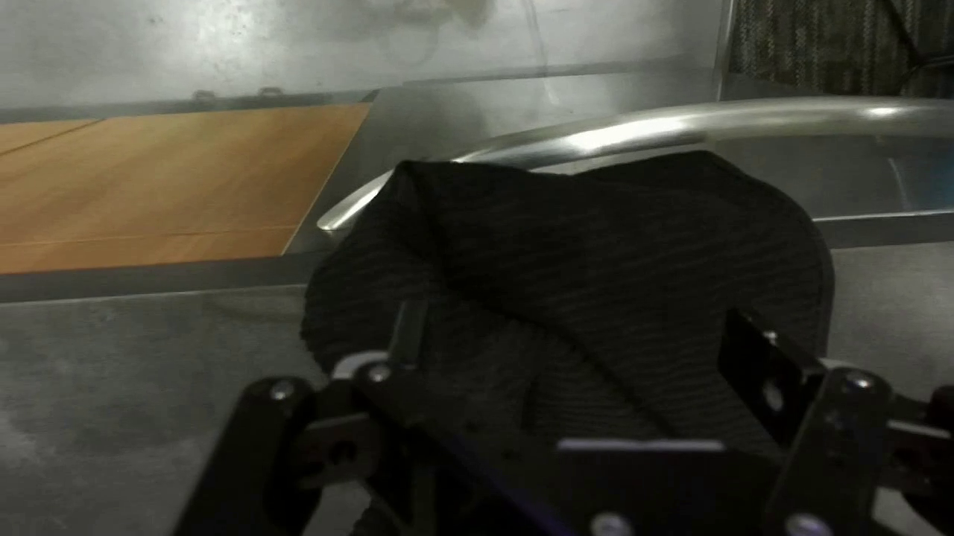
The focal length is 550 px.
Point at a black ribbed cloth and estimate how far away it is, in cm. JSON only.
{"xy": [581, 272], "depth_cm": 27.0}
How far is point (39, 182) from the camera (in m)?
0.560
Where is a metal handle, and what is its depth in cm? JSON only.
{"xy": [806, 116], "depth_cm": 33.7}
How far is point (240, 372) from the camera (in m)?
0.284
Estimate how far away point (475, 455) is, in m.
0.084
